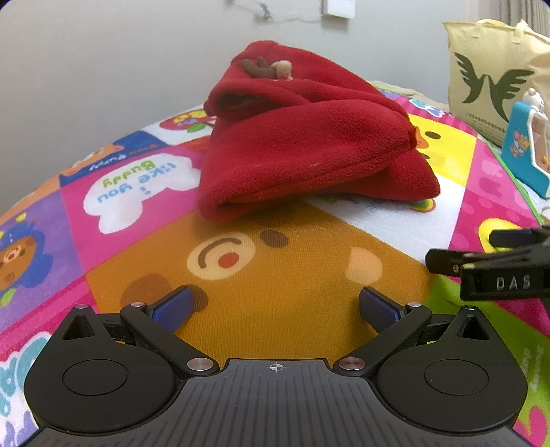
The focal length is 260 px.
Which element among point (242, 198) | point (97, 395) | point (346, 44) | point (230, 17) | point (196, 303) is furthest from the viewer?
point (346, 44)

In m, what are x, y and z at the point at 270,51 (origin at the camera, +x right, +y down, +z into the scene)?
(-0.008, -0.213, 0.257)

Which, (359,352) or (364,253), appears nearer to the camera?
(359,352)

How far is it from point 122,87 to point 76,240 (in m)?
0.71

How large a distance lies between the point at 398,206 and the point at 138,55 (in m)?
0.85

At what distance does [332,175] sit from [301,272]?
2.73 inches

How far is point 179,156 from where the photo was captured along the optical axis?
0.32 metres

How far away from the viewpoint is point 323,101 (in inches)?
8.04

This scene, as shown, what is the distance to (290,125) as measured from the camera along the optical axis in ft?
0.61

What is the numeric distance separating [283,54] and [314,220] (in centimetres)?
20.3

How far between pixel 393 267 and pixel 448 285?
48 mm

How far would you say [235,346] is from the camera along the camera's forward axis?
0.13m

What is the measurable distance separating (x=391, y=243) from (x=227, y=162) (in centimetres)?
14.5

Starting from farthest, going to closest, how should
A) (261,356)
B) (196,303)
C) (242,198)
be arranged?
(242,198) → (196,303) → (261,356)

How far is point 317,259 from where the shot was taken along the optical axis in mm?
179

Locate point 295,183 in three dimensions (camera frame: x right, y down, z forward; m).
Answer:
(0.012, -0.029, 0.172)

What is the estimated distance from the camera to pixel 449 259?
146 millimetres

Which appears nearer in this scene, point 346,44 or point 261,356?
point 261,356

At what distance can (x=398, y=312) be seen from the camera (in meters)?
0.09

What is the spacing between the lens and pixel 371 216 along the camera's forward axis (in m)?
0.22

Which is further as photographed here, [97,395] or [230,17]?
[230,17]

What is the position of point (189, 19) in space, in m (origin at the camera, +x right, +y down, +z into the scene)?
(-0.285, -0.669, 0.584)

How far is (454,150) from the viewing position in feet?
1.11
